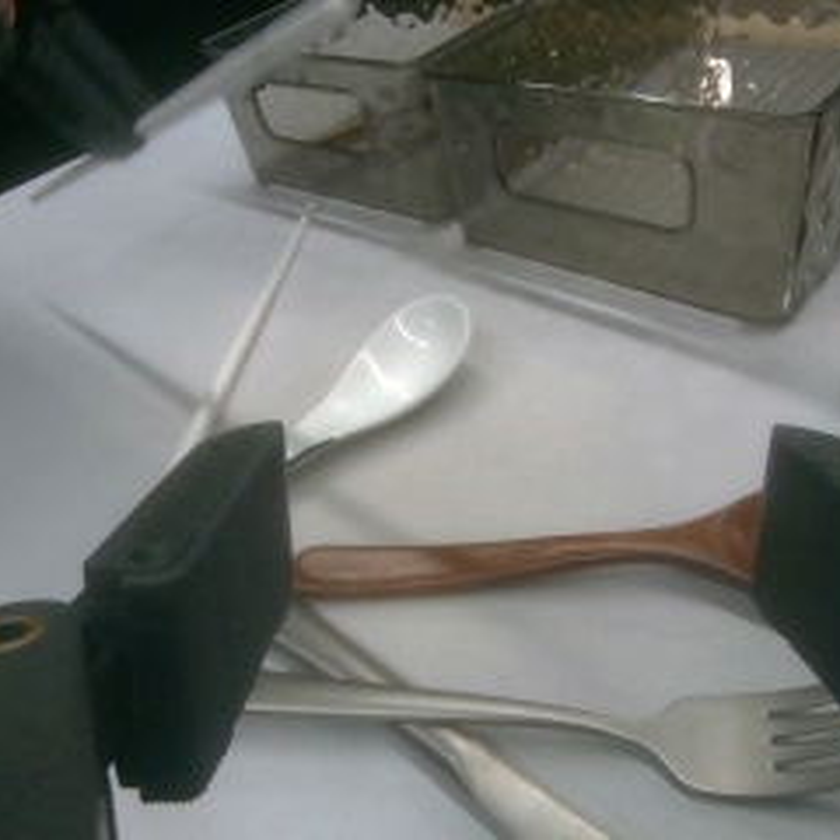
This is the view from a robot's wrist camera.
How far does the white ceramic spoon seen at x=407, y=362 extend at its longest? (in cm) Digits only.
7.2
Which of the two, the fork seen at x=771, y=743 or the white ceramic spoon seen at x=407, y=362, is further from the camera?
white ceramic spoon
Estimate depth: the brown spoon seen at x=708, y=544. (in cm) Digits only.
19.4
